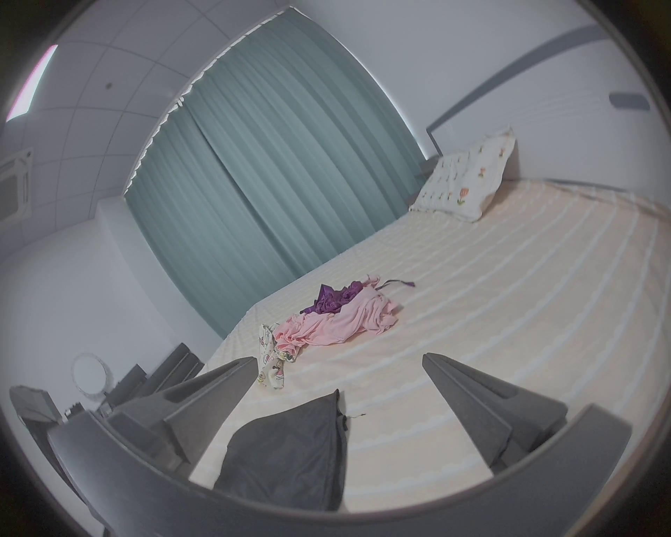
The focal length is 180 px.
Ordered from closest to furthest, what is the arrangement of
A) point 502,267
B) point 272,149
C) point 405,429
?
1. point 405,429
2. point 502,267
3. point 272,149

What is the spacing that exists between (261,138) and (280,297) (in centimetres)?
142.5

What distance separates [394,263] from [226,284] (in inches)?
78.62

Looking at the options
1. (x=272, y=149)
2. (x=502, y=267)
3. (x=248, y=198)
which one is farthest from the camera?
(x=248, y=198)

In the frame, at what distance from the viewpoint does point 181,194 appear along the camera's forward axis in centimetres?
158.9

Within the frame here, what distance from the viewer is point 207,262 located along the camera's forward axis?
1.88 metres

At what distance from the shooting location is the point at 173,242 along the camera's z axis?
5.986ft

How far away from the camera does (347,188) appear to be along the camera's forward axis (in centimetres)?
150.5

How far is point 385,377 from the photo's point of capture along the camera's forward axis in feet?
1.05

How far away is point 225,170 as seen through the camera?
1504 millimetres

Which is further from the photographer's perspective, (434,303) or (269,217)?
(269,217)

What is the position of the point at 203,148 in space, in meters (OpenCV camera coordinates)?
(-1.354, -1.246, 1.395)

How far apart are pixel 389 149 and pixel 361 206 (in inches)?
22.26

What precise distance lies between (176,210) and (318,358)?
238.5 centimetres

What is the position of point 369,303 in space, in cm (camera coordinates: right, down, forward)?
(8.9, 8.9, 46.0)

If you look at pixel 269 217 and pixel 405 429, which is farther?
pixel 269 217

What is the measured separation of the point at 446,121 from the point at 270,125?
55.90 inches

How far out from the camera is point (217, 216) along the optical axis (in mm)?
1670

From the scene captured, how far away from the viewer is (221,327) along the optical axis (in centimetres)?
225.8

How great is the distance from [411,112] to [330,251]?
4.516ft

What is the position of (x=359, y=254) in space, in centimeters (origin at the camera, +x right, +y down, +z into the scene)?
(14.6, -8.7, 108.2)

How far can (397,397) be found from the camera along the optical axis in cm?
26.9

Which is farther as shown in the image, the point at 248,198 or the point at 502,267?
the point at 248,198
